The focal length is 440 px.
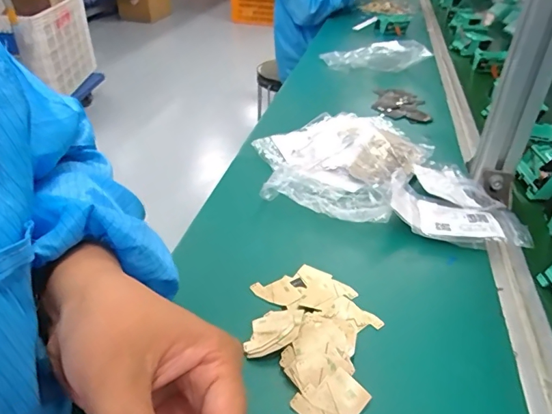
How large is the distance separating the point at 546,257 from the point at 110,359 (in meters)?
0.429

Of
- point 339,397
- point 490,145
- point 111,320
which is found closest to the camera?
point 111,320

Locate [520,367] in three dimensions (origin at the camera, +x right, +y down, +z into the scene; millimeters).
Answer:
(185, 121, 316)

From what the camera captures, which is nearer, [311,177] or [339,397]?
[339,397]

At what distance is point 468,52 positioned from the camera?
3.309 feet

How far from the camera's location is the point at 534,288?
390 mm

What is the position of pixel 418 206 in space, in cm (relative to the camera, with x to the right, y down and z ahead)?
(15.3, 0.0, 46.0)

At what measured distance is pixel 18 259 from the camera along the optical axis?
0.695 feet

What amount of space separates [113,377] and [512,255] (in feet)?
1.252

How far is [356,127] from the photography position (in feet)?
1.874

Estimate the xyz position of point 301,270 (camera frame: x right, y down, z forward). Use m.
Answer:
(0.024, 0.057, 0.398)

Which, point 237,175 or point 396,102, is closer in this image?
point 237,175

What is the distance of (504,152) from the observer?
0.474 meters

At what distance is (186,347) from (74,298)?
0.060 m

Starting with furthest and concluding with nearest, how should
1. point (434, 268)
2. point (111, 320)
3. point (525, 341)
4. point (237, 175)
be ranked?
point (237, 175) → point (434, 268) → point (525, 341) → point (111, 320)

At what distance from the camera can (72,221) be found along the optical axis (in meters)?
0.246

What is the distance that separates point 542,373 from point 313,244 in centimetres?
22.4

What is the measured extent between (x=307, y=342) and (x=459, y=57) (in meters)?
0.938

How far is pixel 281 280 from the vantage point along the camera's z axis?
38.6 centimetres

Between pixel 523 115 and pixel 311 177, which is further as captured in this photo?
pixel 311 177

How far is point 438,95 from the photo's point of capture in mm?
787

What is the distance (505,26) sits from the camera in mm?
1254

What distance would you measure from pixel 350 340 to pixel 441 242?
161 millimetres
